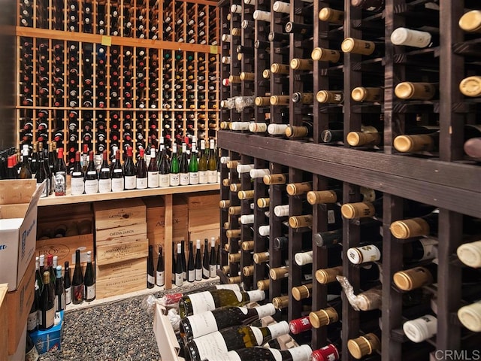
Input: Of the cardboard box located at (20,307) and the wine bottle located at (221,320), which one is farther from the camera?
Output: The cardboard box
Input: From where this photo was taken, how far away is pixel (320,79)?
Output: 1.20 m
Input: What's the range from the camera to pixel (277,34)?
Output: 1.31 m
Input: Work out how far pixel (255,300) is from the camera's viewpoint.
Output: 1.39 m
Input: How far into the scene is pixel (282,271), counting from the camera?
Output: 1.32 m
Input: what is distance between the cardboard box located at (20,307) and the wine bottle located at (221,320)
Output: 0.80 m
